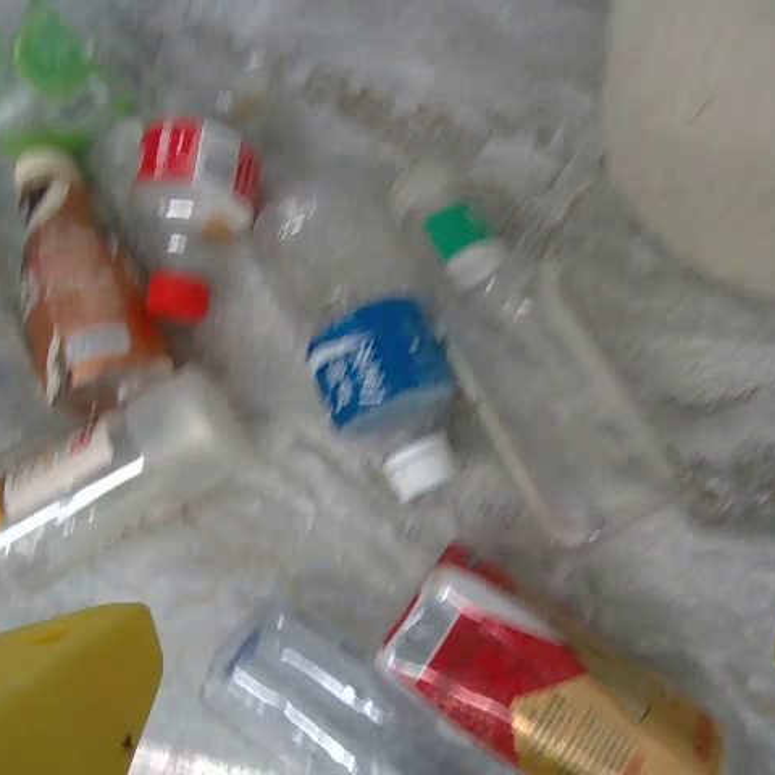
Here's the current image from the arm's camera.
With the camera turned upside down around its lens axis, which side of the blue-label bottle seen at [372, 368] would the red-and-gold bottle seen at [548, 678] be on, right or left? left
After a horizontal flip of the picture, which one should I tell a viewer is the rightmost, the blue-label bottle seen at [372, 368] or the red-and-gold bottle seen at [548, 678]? the blue-label bottle
